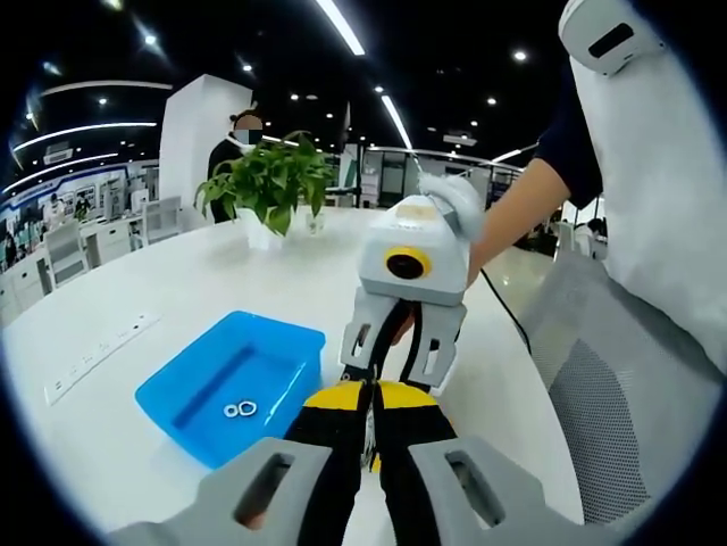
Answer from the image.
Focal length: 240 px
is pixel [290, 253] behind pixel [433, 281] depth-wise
yes
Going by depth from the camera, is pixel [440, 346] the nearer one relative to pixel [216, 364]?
yes
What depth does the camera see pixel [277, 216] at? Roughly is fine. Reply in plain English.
56 cm from the camera.
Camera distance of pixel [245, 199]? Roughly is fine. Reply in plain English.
That's 51 cm.
